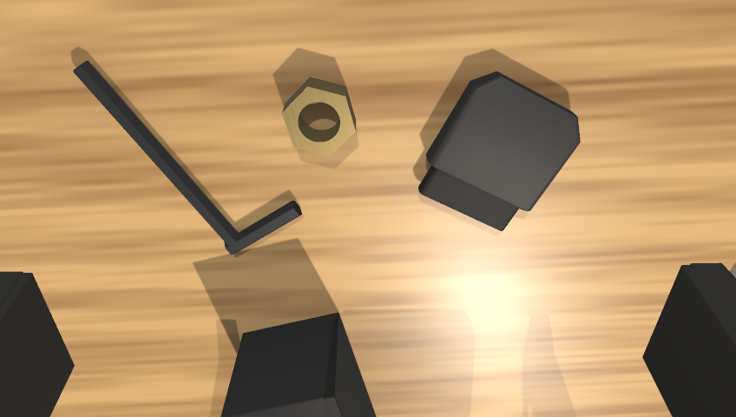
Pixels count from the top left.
Distance from the fingertips to the plug at (498, 150): 95mm.
Centering the tool tip on the hex key at (176, 171) calls for a sideways translation of 57mm to the left.
The nut at (312, 135) sits 89mm from the gripper's fingertips.
For the fingertips to be even with the hex key at (176, 171), the arm must advance 87mm.
The image puts the surface at (499, 262) at a depth of 206mm.
